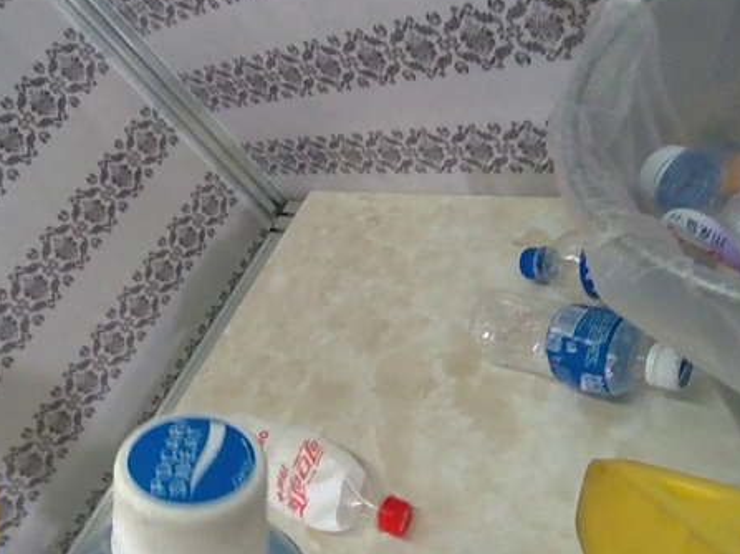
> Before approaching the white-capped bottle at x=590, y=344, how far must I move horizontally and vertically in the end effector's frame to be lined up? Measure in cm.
22.5 cm to the right; 19.8 cm down
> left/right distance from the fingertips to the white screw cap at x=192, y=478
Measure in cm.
1.8 cm to the left
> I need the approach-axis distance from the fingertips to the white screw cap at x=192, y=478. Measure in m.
0.022 m
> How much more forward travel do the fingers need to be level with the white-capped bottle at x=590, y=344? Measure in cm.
32.5 cm
